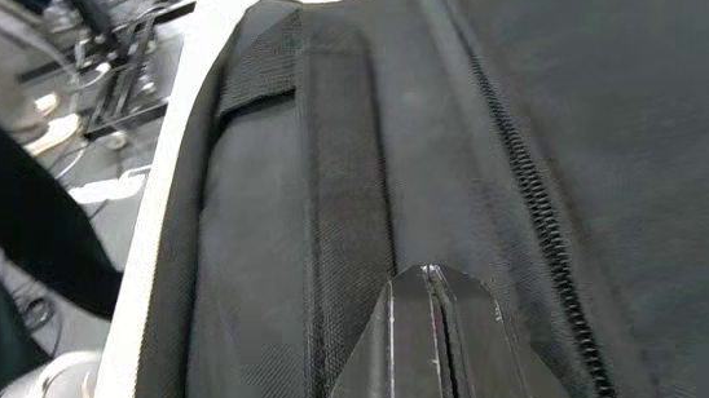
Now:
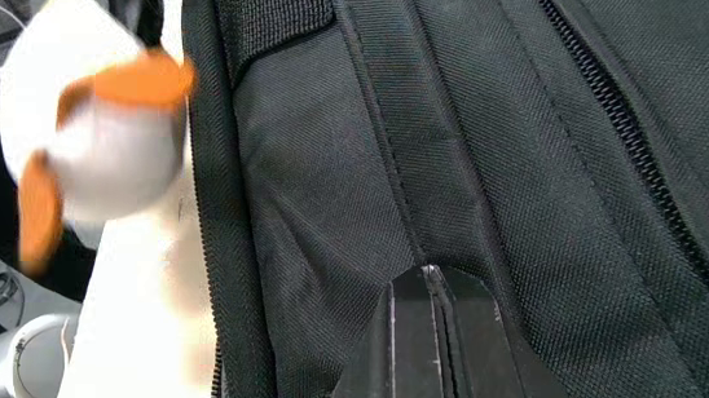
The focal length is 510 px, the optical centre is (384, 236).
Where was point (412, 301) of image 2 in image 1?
on the gripper
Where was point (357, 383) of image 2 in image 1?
on the gripper
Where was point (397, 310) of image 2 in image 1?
on the gripper
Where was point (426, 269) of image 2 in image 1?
on the gripper
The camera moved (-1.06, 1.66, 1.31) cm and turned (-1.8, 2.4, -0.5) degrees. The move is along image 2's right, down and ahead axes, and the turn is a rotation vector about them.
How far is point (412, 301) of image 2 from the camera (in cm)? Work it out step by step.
Same point in image 1: it moves with the camera, so can't triangulate
Estimated depth: about 7.6 cm
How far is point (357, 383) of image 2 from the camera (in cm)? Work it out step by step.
Same point in image 1: it moves with the camera, so can't triangulate
Estimated depth: about 6.6 cm
